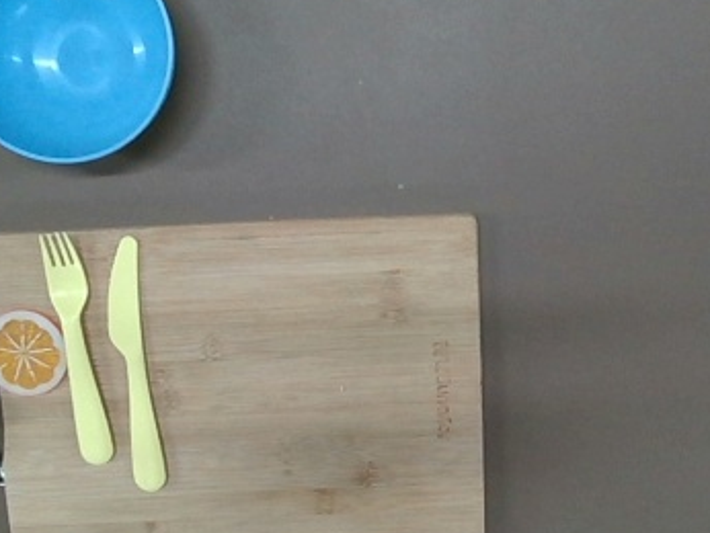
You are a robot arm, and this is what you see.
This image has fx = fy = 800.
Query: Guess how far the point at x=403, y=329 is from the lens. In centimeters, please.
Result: Approximately 53.0 centimeters
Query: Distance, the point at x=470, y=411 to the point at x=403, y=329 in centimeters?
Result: Approximately 7.3 centimeters
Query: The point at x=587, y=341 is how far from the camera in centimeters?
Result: Approximately 54.0 centimeters
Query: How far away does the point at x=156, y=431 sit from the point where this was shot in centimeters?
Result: Approximately 54.5 centimeters
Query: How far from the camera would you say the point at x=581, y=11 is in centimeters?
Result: Approximately 51.2 centimeters
